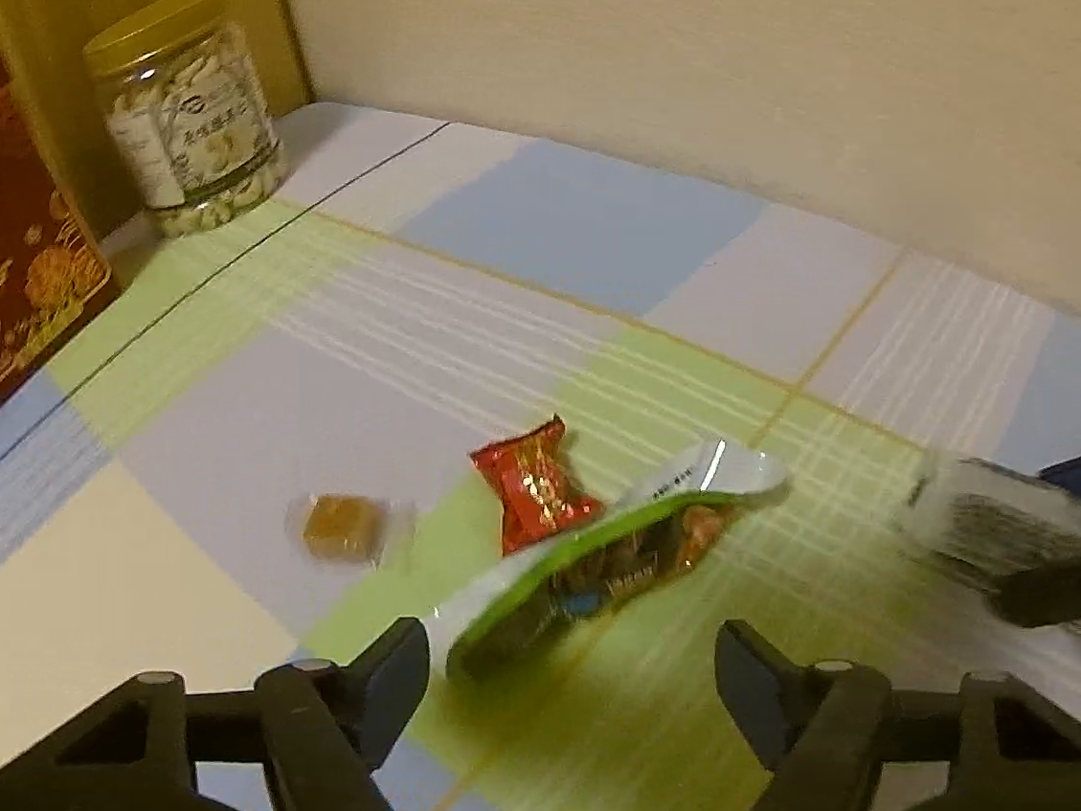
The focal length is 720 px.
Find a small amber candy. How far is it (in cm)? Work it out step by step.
Position in the image: (343, 529)
Opposite edges: (340, 560), (346, 496)
Apparent size = √((346 − 340)² + (560 − 496)²) = 64 px
Actual size ≈ 2.1 cm
Distance = focal length × actual size / apparent size = 720 × 2.1 / 64 = 23.6 cm
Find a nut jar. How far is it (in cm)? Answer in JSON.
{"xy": [184, 105], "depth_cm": 32.3}
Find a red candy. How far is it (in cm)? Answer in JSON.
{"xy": [524, 468], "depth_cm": 22.4}
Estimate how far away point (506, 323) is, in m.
0.293
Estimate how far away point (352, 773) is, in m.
0.072
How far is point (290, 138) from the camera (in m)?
0.448
